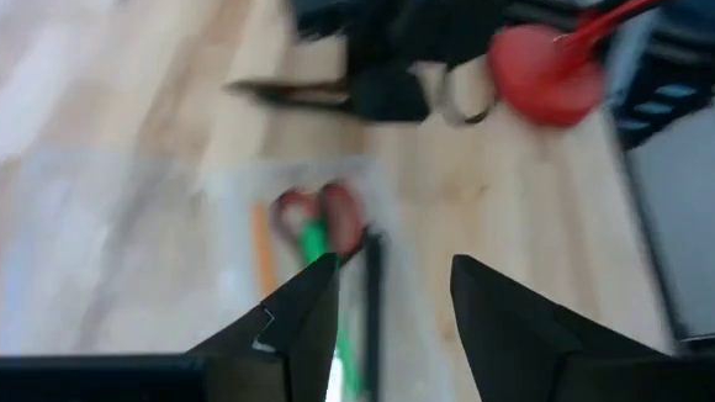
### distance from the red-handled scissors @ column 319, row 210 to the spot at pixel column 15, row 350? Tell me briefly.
Roughly 237 millimetres in a straight line.

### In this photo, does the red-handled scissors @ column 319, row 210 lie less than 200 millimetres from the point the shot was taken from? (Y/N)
N.

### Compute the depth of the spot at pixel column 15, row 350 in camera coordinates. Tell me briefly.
I'd say 267 millimetres.

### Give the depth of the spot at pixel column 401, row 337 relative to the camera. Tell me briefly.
It's roughly 328 millimetres from the lens.

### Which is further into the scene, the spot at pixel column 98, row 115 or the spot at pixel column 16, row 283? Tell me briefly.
It's the spot at pixel column 98, row 115.

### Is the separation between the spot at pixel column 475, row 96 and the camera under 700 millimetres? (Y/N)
Y.

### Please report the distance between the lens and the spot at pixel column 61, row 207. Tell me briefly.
316 millimetres.

